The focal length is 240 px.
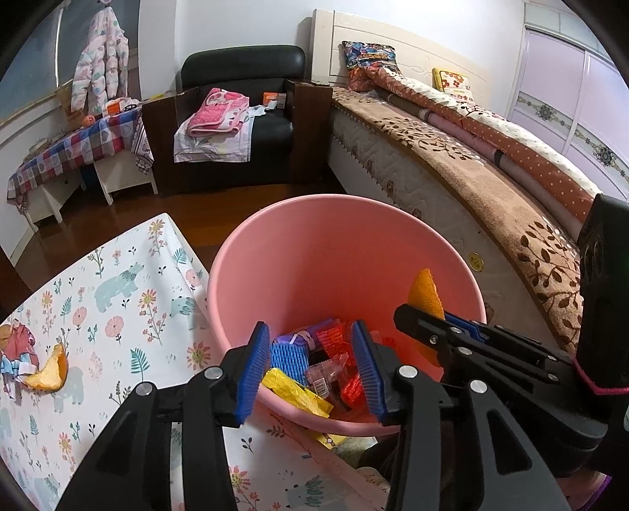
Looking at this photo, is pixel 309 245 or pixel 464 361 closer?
pixel 464 361

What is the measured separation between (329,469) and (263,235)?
7.87 inches

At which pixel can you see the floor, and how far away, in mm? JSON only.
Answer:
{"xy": [188, 212], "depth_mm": 1052}

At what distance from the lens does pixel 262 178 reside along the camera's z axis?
3.805 ft

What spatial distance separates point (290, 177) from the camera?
3.923ft

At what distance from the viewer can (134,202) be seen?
3.587 ft

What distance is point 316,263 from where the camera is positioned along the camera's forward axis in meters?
0.294

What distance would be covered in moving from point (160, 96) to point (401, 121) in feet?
3.963

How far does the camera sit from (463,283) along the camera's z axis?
192mm

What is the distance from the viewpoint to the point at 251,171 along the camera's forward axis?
1119mm

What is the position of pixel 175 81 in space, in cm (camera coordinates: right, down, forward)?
(-92.1, -125.1, 107.1)

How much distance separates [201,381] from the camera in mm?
70

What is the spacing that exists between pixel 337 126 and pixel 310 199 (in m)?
0.978

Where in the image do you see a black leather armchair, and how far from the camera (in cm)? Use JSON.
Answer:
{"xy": [240, 117], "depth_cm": 91.9}

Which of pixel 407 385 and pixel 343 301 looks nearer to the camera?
pixel 407 385

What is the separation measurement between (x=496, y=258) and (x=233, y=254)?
437 millimetres

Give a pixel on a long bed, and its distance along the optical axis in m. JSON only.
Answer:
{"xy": [451, 157], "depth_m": 0.495}

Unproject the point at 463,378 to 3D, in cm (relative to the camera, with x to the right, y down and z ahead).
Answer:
(6.3, 4.7, 7.9)

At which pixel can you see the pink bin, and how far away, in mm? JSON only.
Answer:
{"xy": [244, 259], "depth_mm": 204}

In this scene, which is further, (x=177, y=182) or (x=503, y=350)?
(x=177, y=182)

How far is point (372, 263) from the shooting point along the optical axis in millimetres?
286

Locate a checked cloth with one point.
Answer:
(74, 147)
